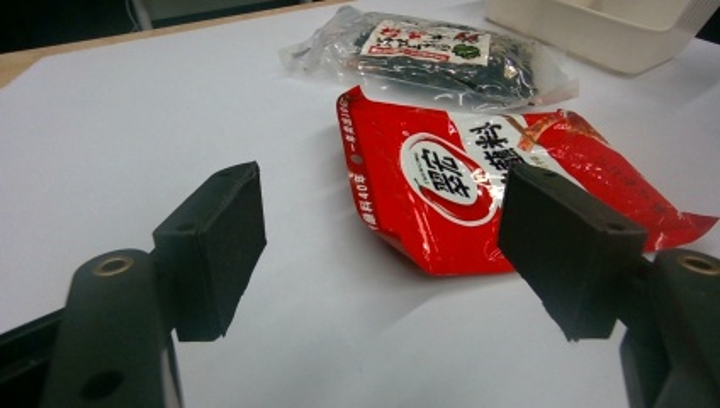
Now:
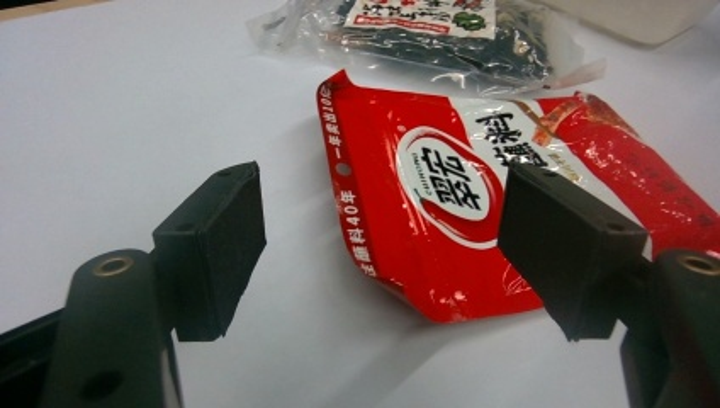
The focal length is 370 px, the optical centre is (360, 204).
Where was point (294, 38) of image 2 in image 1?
[318, 64]
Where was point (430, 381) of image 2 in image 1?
[422, 320]
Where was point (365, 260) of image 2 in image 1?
[372, 223]
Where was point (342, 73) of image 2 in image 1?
[357, 89]
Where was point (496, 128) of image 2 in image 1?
[487, 136]
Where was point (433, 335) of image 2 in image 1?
[426, 288]
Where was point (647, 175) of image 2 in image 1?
[613, 174]
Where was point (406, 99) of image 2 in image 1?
[410, 111]
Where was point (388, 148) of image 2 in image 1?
[393, 147]
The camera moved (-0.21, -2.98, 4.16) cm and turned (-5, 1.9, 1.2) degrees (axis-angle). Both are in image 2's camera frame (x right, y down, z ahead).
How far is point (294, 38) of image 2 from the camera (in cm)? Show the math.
Match in image 1: (318, 64)
Lens distortion: small
With the camera's turn undone = (318, 64) rotated by (5, -1.9, -1.2) degrees = (300, 26)
Parallax in y = 26 − 38 = -12 px
Pixels from centre = 26 − 204 = -178 px
Depth = (focal length × move down − pixels from centre × move ahead) ÷ parallax = (370 × (-2.98) − (-178) × 4.16) ÷ (-12) = (-1102.6 − (-740.48)) ÷ (-12) = -362.12 ÷ (-12) = 30.2 cm
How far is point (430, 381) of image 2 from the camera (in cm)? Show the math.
Match in image 1: (422, 320)
Lens distortion: small
With the camera's turn undone = (422, 320) rotated by (5, -1.9, -1.2) degrees = (410, 284)
Parallax in y = 284 − 381 = -97 px
Pixels from centre = 284 − 204 = 80 px
Depth = (focal length × move down − pixels from centre × move ahead) ÷ parallax = (370 × (-2.98) − 80 × 4.16) ÷ (-97) = (-1102.6 − 332.8) ÷ (-97) = -1435.4 ÷ (-97) = 14.8 cm
